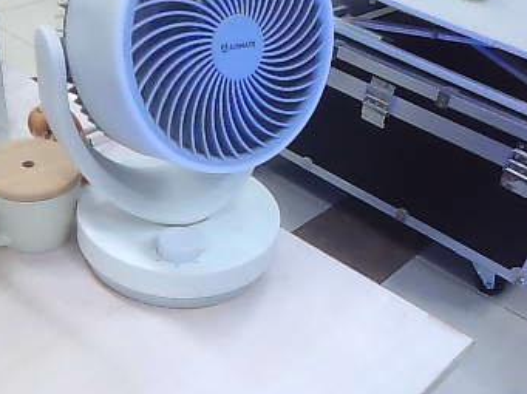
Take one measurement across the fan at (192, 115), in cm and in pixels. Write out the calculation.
Actual size ≈ 22.6 cm
Edge pixels: (47, 115), (309, 115)
Size in the image = 309 − 47 = 262 px
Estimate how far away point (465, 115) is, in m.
1.664
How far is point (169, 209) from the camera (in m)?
0.668
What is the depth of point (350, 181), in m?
2.005
